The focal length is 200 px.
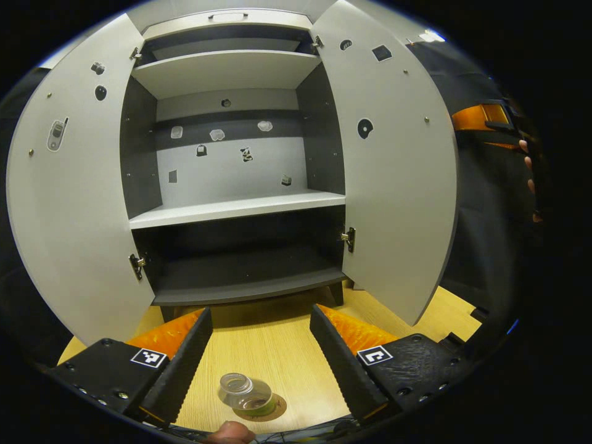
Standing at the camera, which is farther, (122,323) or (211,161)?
(211,161)

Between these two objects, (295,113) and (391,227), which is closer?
(391,227)

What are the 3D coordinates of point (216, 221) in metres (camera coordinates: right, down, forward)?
(-0.240, -0.002, 0.565)

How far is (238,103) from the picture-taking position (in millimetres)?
506

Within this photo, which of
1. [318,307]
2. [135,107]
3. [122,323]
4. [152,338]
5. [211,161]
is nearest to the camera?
[152,338]

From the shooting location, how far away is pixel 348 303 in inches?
20.10

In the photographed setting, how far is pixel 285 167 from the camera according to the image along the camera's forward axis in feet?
2.04

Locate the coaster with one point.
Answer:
(273,408)

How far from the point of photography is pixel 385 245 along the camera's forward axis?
309 mm

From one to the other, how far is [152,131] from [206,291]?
0.54m

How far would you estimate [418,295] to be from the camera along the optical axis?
0.766 ft

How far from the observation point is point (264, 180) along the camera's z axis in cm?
60.9

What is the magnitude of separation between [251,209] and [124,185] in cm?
26.9

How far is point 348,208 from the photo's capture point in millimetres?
406

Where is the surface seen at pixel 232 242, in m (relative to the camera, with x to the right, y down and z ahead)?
(-0.202, 0.073, 0.601)

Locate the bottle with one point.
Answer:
[244,393]

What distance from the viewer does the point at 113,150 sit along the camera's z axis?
8.41 inches

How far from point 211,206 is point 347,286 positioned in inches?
18.94

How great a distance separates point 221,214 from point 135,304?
256 mm
